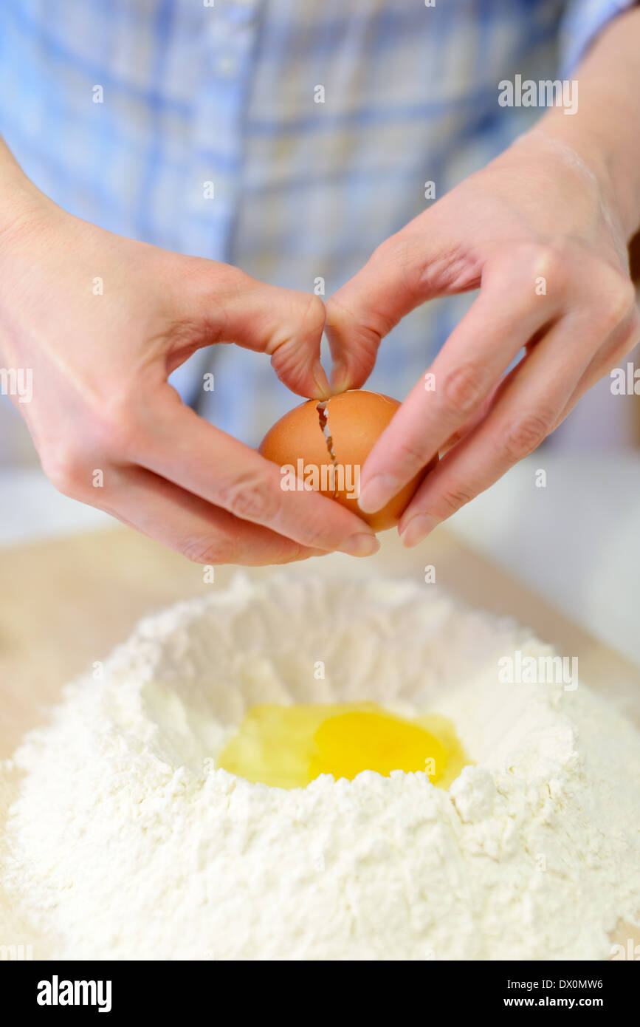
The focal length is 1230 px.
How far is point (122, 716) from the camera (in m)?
0.444
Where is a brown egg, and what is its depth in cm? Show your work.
Position in the image: (345, 449)
Endpoints: (280, 418), (411, 494)
Apparent size = sqrt((411 - 280)^2 + (494 - 418)^2) = 151 px
Actual size ≈ 5.0 cm
Depth = focal length * actual size / apparent size = 1230 * 5.0 / 151 = 40.7 cm
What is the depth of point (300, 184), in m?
0.544
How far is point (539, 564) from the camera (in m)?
0.585
